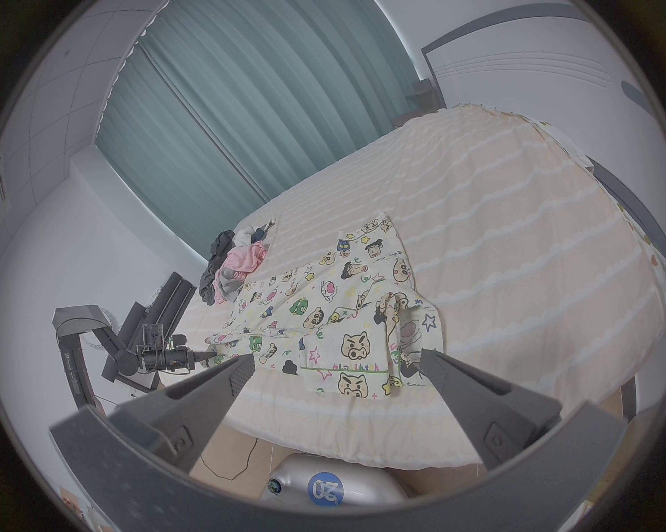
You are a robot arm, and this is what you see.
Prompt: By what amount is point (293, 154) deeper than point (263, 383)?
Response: 108.5 centimeters more distance.

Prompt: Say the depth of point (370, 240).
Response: The depth is 42.4 centimeters.

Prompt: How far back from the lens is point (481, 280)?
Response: The depth is 22.3 centimeters.

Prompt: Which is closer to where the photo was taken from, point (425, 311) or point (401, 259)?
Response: Pretty sure it's point (425, 311).

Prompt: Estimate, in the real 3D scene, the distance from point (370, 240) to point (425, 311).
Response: The distance is about 22.1 centimeters.

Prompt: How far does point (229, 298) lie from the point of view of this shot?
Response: About 65.4 centimeters from the camera.

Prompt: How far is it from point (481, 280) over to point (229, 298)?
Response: Around 77.7 centimeters, point to point.

